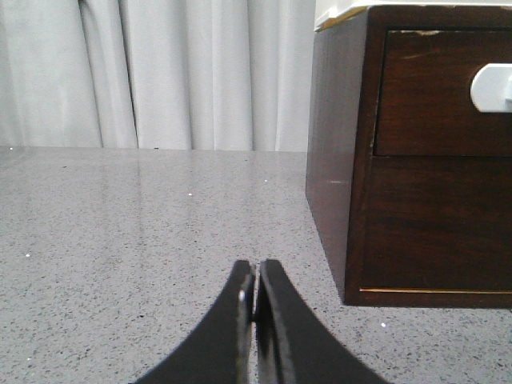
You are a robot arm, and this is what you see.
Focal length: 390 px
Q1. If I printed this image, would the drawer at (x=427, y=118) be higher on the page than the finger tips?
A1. Yes.

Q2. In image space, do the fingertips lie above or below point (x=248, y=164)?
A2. Below.

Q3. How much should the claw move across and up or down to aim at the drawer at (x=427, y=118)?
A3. Right 113 millimeters / up 17 millimeters.

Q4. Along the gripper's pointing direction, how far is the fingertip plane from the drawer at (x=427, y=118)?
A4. 156 millimeters.

